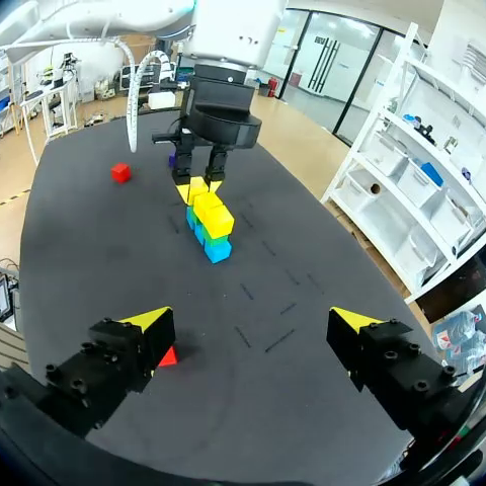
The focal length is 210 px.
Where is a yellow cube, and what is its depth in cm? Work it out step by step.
Location: (219, 222)
Endpoints: (209, 209), (227, 235)
Size in the image = sqrt((227 - 209)^2 + (235 - 209)^2) = 32 px
True size: about 4.3 cm
Distance = focal length * true size / size in the image = 210 * 4.3 / 32 = 28.2 cm
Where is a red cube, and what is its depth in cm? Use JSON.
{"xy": [120, 171], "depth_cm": 36.5}
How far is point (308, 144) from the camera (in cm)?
259.1
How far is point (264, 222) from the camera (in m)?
0.424
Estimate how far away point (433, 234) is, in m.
1.069
